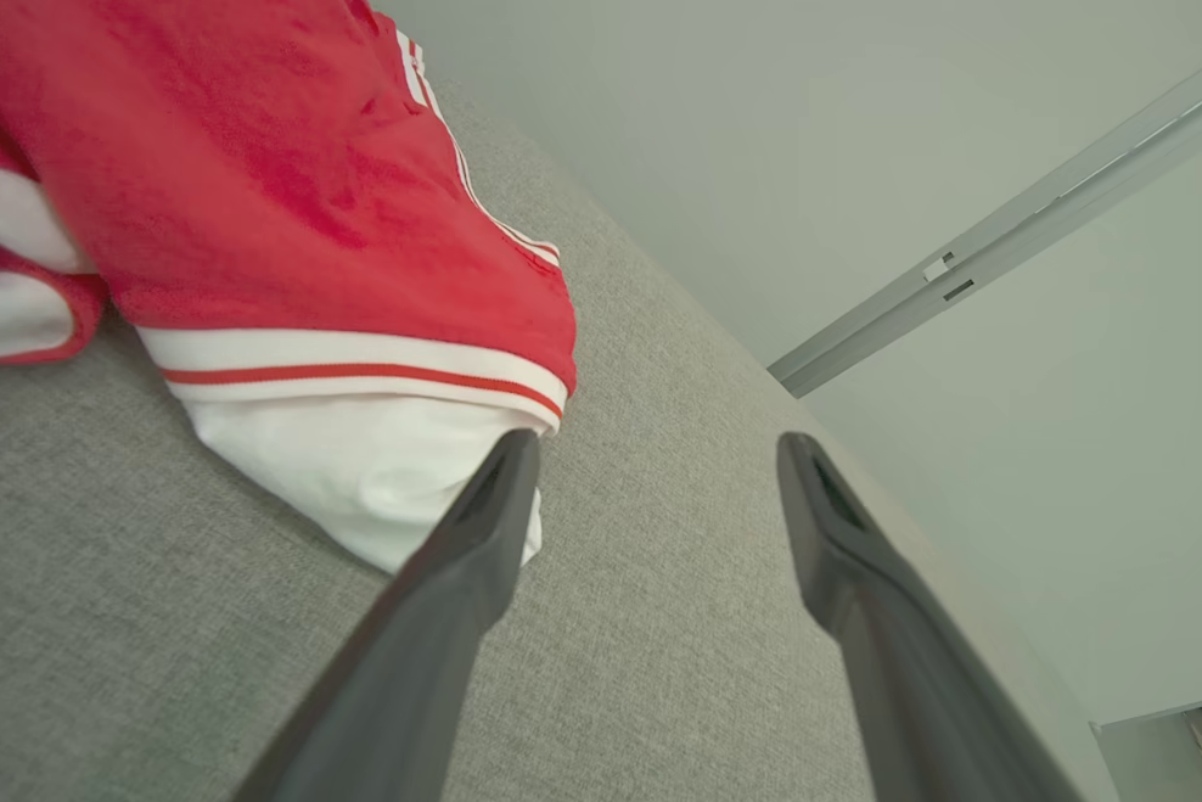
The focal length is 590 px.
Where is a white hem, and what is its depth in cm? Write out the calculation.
Position in the image: (376, 476)
Opposite edges: (359, 558), (364, 397)
Apparent span = √((364 - 359)² + (558 - 397)²) = 161 px
Real span ≈ 4.3 cm
Distance from the camera = focal length · real span / apparent span = 590 · 4.3 / 161 = 15.8 cm
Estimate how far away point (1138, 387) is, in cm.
71.9
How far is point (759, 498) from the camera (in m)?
0.33
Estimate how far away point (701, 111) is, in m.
0.62
